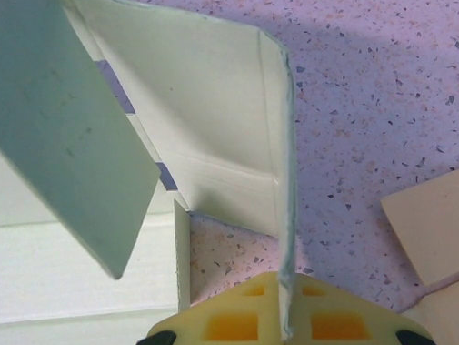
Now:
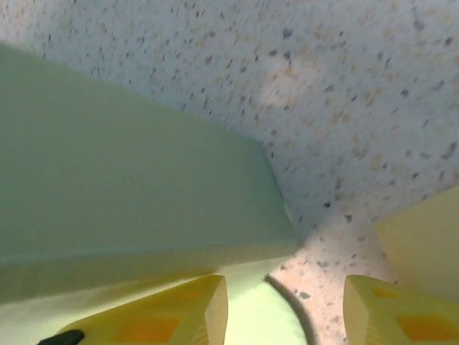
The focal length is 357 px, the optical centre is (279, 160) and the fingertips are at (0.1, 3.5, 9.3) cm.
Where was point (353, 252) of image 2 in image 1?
[352, 232]
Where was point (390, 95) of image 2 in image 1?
[379, 122]
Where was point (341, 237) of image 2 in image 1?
[342, 221]
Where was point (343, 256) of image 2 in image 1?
[343, 236]
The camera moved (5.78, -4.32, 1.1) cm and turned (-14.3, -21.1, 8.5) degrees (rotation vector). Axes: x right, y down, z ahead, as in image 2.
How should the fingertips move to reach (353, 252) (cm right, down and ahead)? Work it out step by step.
In image 1: (352, 232)
Lens distortion: small
Without the rotation = (352, 232) rotated by (14.3, 21.1, -8.5) degrees = (510, 121)
Parallax in x = 510 − 353 = 157 px
Pixels from centre = 510 − 279 = 231 px
Depth = (focal length × move right − pixels from centre × move ahead) / parallax = (357 × 5.78 − 231 × 1.1) / 157 = (2063.46 − 254.1) / 157 = 1809.36 / 157 = 11.5 cm
Right of the camera = (x − centre x) × depth / focal length = (353 − 279) × 11.5 / 357 = 2.4 cm
Down from the camera = (y − centre y) × depth / focal length = (252 − 160) × 11.5 / 357 = 3.0 cm
Offset = (right, down, depth) − fingertips = (2.4, 3.0, 11.5) − (0.1, 3.5, 9.3) = (2.3, -0.5, 2.2) cm
Is that point where the fingertips would close? no
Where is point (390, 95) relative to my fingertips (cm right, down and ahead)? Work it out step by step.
In image 1: (379, 122)
Lens distortion: small
Without the rotation = (379, 122) rotated by (14.3, 21.1, -8.5) degrees = (544, -23)
Parallax in x = 544 − 390 = 154 px
Pixels from centre = 544 − 279 = 265 px
Depth = (focal length × move right − pixels from centre × move ahead) / parallax = (357 × 5.78 − 265 × 1.1) / 154 = (2063.46 − 291.5) / 154 = 1771.96 / 154 = 11.5 cm
Right of the camera = (x − centre x) × depth / focal length = (390 − 279) × 11.5 / 357 = 3.6 cm
Down from the camera = (y − centre y) × depth / focal length = (95 − 160) × 11.5 / 357 = -2.1 cm
Offset = (right, down, depth) − fingertips = (3.6, -2.1, 11.5) − (0.1, 3.5, 9.3) = (3.5, -5.6, 2.2) cm
Is that point where the fingertips would close? no
